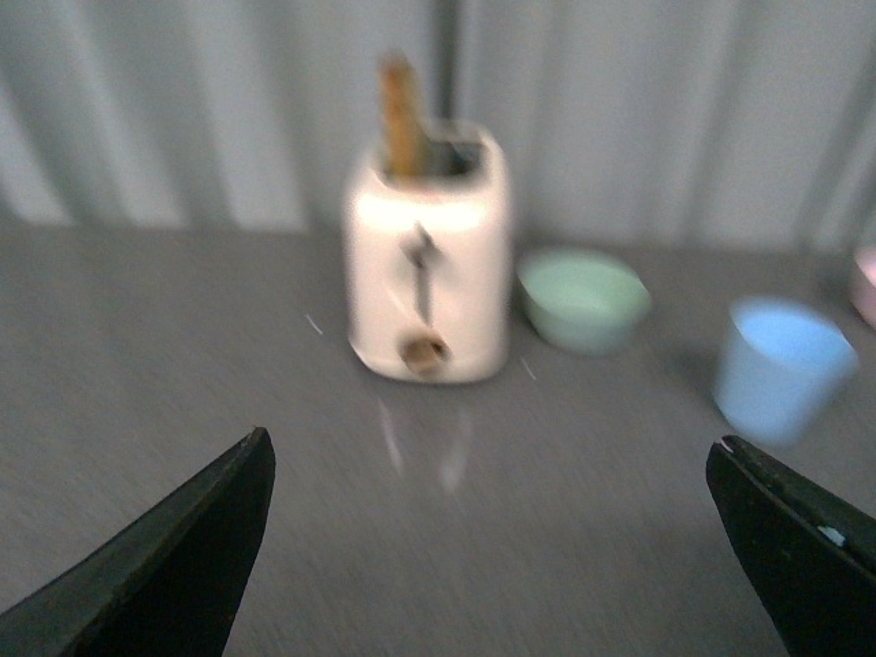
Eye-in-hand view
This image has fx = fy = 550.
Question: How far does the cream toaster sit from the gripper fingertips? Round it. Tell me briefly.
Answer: Distance from the claw tips to the cream toaster is estimated at 29 cm.

